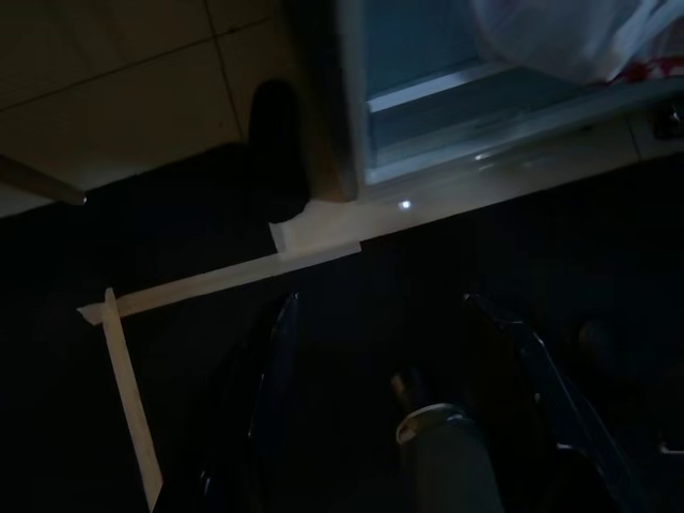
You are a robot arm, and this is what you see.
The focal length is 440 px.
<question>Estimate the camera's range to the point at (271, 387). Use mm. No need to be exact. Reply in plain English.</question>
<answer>80 mm or so.</answer>
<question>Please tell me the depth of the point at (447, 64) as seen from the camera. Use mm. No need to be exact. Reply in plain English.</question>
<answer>Roughly 384 mm from the viewpoint.</answer>
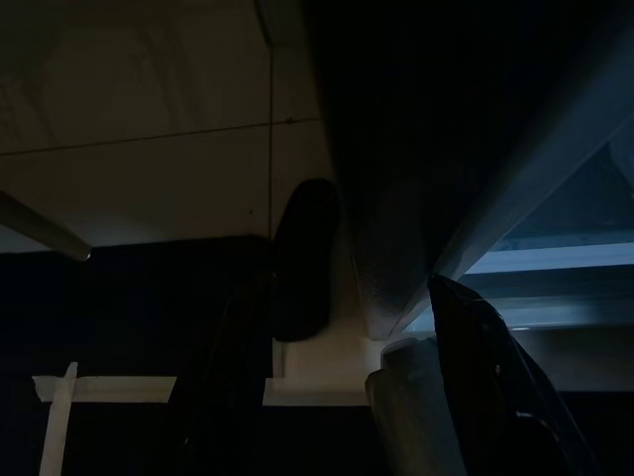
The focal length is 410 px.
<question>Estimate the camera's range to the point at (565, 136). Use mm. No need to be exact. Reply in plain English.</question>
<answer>66 mm or so.</answer>
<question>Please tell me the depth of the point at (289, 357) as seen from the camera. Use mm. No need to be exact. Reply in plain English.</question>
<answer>Roughly 513 mm from the viewpoint.</answer>
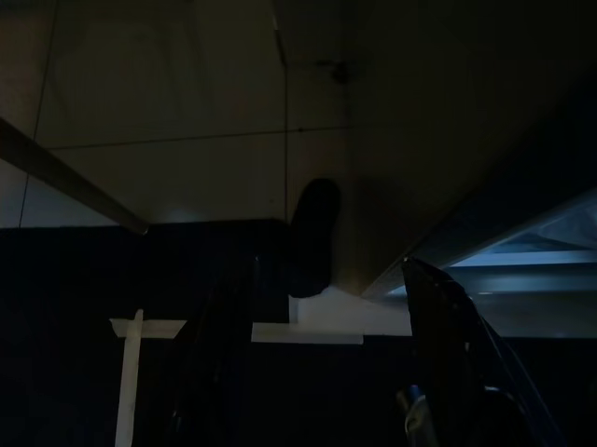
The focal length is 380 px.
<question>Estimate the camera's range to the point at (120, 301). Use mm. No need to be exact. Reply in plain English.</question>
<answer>711 mm or so.</answer>
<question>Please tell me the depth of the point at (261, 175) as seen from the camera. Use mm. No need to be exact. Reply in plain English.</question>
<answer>Roughly 740 mm from the viewpoint.</answer>
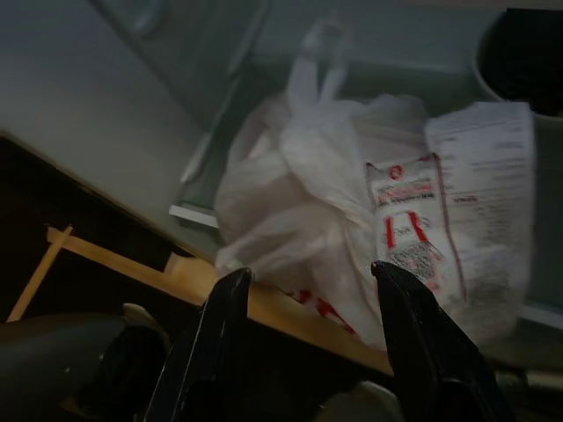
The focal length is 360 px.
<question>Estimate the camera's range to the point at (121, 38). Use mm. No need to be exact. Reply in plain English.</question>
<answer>310 mm or so.</answer>
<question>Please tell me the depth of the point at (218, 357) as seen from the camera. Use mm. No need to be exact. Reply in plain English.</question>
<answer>Roughly 72 mm from the viewpoint.</answer>
